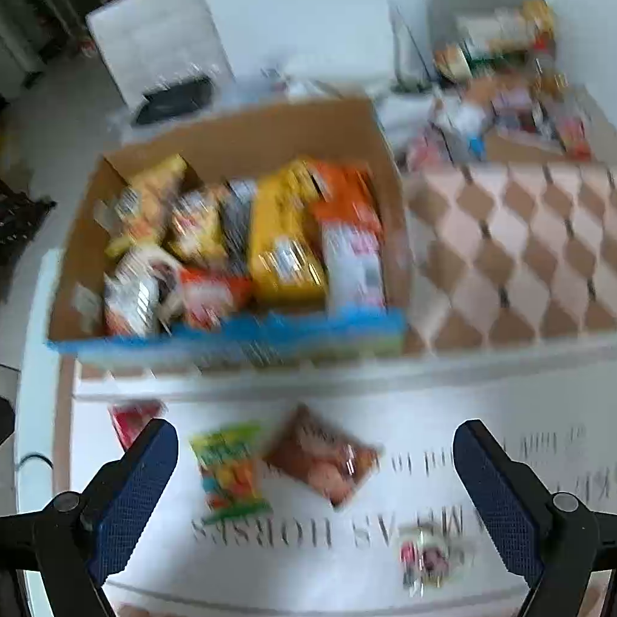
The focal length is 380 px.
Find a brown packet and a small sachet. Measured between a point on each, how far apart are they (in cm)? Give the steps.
Brown packet: at (323, 458), depth ≈ 33.1 cm
Small sachet: at (429, 561), depth ≈ 28.1 cm
Offset across the image ≈ 13.5 cm
Depth offset = 33.1 − 28.1 = 5.0 cm
Straight-line distance = √(offset across the image² + depth offset²) = √(13.5² + 5.0²) = 14.4 cm
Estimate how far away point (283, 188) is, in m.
0.391
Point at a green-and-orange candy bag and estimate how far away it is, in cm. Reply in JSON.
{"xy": [228, 470], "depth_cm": 31.5}
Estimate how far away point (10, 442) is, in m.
0.560
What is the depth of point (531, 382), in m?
0.324
